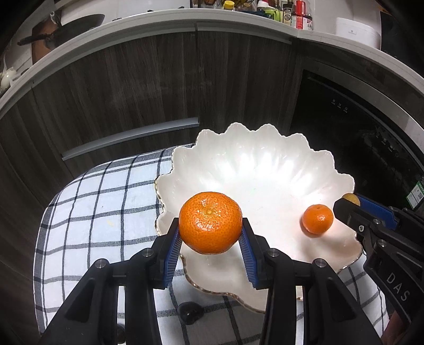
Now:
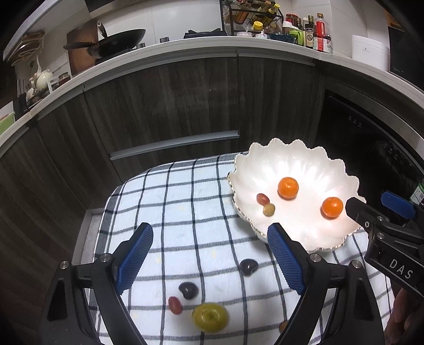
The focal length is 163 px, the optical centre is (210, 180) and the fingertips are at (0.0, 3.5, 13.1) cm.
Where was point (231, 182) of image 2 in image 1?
[157, 189]
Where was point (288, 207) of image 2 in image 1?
[254, 217]
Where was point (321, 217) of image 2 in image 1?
[300, 233]
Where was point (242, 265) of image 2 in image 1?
[180, 311]
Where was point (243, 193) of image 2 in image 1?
[180, 202]
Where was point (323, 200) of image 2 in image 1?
[305, 210]
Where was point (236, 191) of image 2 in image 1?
[167, 200]
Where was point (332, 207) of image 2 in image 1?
[318, 221]
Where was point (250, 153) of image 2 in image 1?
[198, 144]
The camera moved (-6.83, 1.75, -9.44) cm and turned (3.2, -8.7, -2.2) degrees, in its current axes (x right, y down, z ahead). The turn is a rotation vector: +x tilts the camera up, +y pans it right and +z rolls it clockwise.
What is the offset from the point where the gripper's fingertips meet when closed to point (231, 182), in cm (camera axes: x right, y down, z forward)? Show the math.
Same point in image 1: (157, 189)
Lens distortion: small
Without the rotation = (157, 189) rotated by (-3.2, 8.7, 2.2) degrees = (183, 196)
Disparity in x = 183 - 231 = -48 px
Pixels from centre = 183 - 210 = -27 px
Depth = (focal length · move right - pixels from centre · move ahead) / disparity = (163 · (-6.83) - (-27) · (-9.44)) / (-48) = (-1113.29 - 254.88) / (-48) = -1368.17 / (-48) = 28.5 cm
Right of the camera = (x - centre x) · depth / focal length = (231 - 210) · 28.5 / 163 = 3.7 cm
Down from the camera = (y - centre y) · depth / focal length = (182 - 180) · 28.5 / 163 = 0.3 cm
Offset = (right, down, depth) - fingertips = (3.7, 0.3, 28.5) - (0.0, 3.5, 13.1) = (3.7, -3.2, 15.4) cm
Would the fingertips close on that exact spot? no
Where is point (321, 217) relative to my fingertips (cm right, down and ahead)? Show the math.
Same point in image 1: (300, 233)
Lens distortion: large, but it has little effect on this depth
Without the rotation = (300, 233) rotated by (-3.2, 8.7, 2.2) degrees = (335, 254)
Disparity in y = 254 - 217 = 37 px
Pixels from centre = 254 - 180 = 74 px
Depth = (focal length · move down - pixels from centre · move ahead) / disparity = (163 · 1.75 - 74 · (-9.44)) / 37 = (285.25 - (-698.56)) / 37 = 983.81 / 37 = 26.6 cm
Right of the camera ≈ 22.3 cm
Down from the camera ≈ 7.4 cm
Offset = (right, down, depth) - fingertips = (22.3, 7.4, 26.6) - (0.0, 3.5, 13.1) = (22.3, 3.9, 13.5) cm
Would the fingertips close on that exact spot? no
